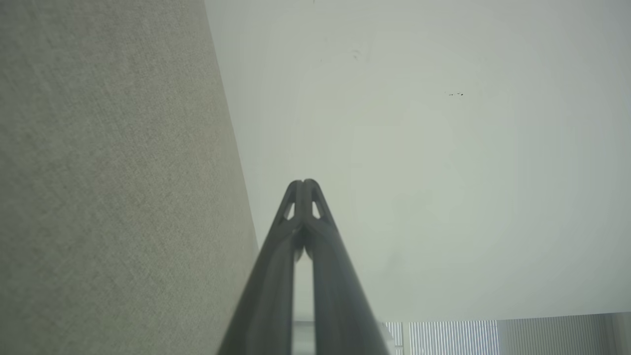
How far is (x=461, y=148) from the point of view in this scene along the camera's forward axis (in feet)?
2.27

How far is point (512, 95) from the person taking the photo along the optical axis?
0.61 m

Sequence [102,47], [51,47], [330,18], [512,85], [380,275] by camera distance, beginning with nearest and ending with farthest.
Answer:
1. [51,47]
2. [102,47]
3. [330,18]
4. [512,85]
5. [380,275]

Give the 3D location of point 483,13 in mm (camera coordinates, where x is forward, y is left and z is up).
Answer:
(511, -371, 340)

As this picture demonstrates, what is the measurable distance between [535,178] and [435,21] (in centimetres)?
61.7

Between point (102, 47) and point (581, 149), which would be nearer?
point (102, 47)

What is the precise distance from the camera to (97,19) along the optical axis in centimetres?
15.3

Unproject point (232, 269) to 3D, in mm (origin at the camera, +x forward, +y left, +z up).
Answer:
(378, 127, -157)

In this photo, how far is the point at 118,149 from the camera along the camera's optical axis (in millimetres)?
171

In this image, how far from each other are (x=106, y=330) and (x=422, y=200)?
31.92 inches

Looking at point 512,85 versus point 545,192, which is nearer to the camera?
point 512,85

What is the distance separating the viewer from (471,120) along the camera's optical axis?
25.44 inches

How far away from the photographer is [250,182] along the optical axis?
0.74 m

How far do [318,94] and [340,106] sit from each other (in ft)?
0.21

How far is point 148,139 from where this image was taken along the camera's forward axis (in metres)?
0.20

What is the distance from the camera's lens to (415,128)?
65.8 cm

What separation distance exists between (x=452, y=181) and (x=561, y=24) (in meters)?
0.46

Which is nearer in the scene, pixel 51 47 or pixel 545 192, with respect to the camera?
pixel 51 47

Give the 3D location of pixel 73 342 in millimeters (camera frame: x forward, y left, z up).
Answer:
(136, 145, -105)

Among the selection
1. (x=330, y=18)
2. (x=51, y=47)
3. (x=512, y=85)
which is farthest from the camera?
(x=512, y=85)

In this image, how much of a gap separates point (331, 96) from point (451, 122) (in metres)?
0.34

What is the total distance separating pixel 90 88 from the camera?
0.491ft

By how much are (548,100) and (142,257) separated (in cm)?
90.9
